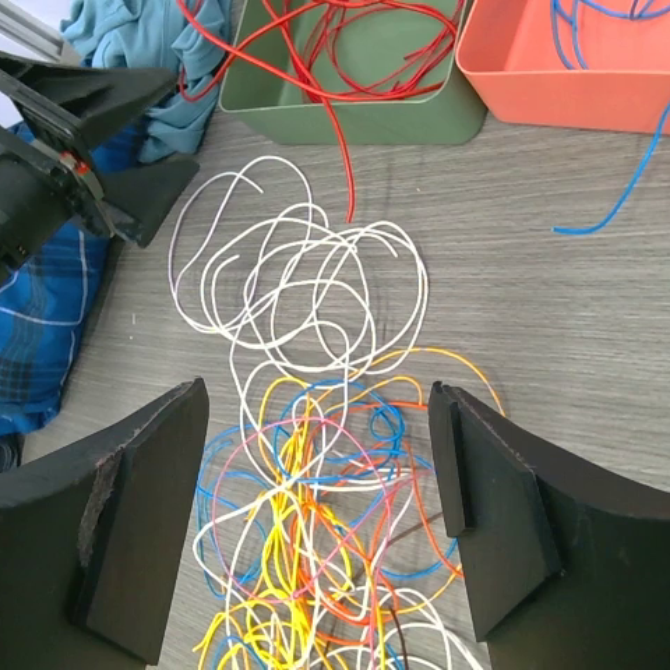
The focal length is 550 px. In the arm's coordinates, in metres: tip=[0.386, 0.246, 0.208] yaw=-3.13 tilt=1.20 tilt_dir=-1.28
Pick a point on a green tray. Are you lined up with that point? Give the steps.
Green tray: pixel (374, 45)
Spot straight below the gripper: (520, 436)
Error right in the picture ≈ -0.079 m
Error up in the picture ≈ 0.282 m
Picture right, in the arm's axes = (cos(yaw), sin(yaw)) = (cos(-3.13), sin(-3.13)) = (-1.000, -0.012)
Picture up, in the arm's axes = (-sin(yaw), cos(yaw)) = (0.012, -1.000)
Move = error right × picture right + error up × picture up = -0.079 × (-1.000, -0.012) + 0.282 × (0.012, -1.000) = (0.082, -0.281) m
Target = tip + move = (0.386, 0.246) + (0.082, -0.281) = (0.468, -0.035) m
Length of the move = √(0.082² + (-0.281)²) = 0.293 m
Lined up (within 0.02 m)? 0.293 ≥ 0.02, so no
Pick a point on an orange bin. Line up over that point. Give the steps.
Orange bin: pixel (620, 80)
Spot straight below the gripper: (520, 436)
Error right in the picture ≈ 0.074 m
Error up in the picture ≈ 0.152 m
Picture right, in the arm's axes = (cos(yaw), sin(yaw)) = (cos(-3.13), sin(-3.13)) = (-1.000, -0.012)
Picture up, in the arm's axes = (-sin(yaw), cos(yaw)) = (0.012, -1.000)
Move = error right × picture right + error up × picture up = 0.074 × (-1.000, -0.012) + 0.152 × (0.012, -1.000) = (-0.072, -0.153) m
Target = tip + move = (0.386, 0.246) + (-0.072, -0.153) = (0.314, 0.093) m
Length of the move = √((-0.072)² + (-0.153)²) = 0.169 m
Lined up to begin with (within 0.02 m)? 0.169 ≥ 0.02, so no
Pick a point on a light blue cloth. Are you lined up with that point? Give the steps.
Light blue cloth: pixel (120, 34)
Spot straight below the gripper: (520, 436)
Error right in the picture ≈ -0.279 m
Error up in the picture ≈ 0.336 m
Picture right, in the arm's axes = (cos(yaw), sin(yaw)) = (cos(-3.13), sin(-3.13)) = (-1.000, -0.012)
Picture up, in the arm's axes = (-sin(yaw), cos(yaw)) = (0.012, -1.000)
Move = error right × picture right + error up × picture up = -0.279 × (-1.000, -0.012) + 0.336 × (0.012, -1.000) = (0.283, -0.333) m
Target = tip + move = (0.386, 0.246) + (0.283, -0.333) = (0.669, -0.087) m
Length of the move = √(0.283² + (-0.333)²) = 0.437 m
Lined up (within 0.02 m)? 0.437 ≥ 0.02, so no
